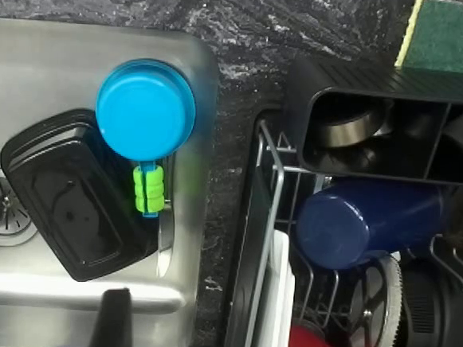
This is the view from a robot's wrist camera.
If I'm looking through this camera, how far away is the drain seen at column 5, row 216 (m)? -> Approximately 0.763 meters
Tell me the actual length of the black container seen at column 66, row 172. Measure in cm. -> Approximately 21.0 centimeters
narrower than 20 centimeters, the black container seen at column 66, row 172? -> Yes
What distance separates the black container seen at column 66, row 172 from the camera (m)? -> Approximately 0.694 meters
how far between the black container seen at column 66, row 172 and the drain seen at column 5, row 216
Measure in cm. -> Approximately 12.5 centimeters
